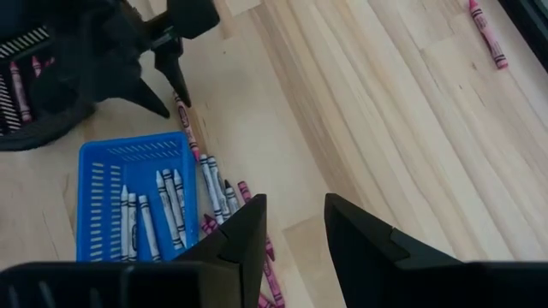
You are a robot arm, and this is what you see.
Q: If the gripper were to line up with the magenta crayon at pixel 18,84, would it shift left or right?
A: My answer: left.
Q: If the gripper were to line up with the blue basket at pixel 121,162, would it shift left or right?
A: My answer: left.
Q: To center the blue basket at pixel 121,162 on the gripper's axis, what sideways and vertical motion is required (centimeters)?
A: It's 18 centimeters left and 6 centimeters down in the gripper's frame.
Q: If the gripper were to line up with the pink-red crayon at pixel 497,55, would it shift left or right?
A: My answer: right.
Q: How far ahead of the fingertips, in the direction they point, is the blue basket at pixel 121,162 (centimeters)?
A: That'd be 20 centimeters.
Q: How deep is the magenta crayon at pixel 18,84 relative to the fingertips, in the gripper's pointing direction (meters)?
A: About 0.27 meters along the axis.
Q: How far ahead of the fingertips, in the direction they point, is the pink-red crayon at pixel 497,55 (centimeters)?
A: Still 24 centimeters.
